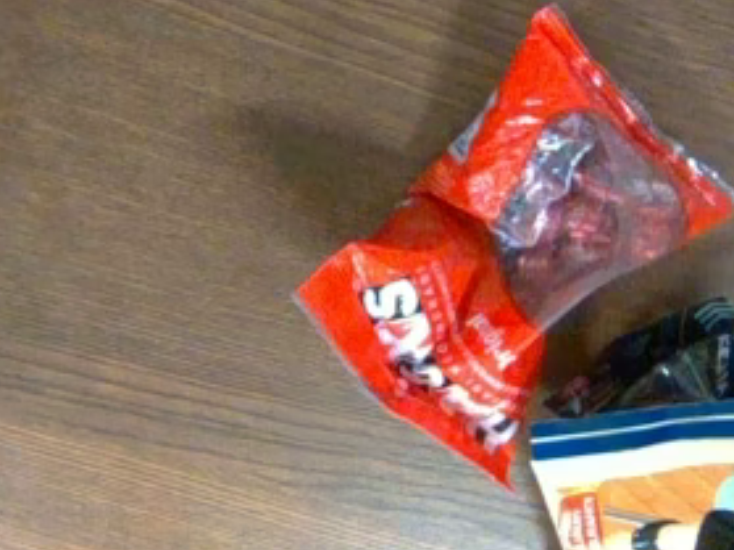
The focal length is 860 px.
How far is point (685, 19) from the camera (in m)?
0.332
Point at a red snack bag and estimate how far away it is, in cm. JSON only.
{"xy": [564, 196], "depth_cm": 30.8}
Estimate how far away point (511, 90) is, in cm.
30.7
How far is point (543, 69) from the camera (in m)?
0.302
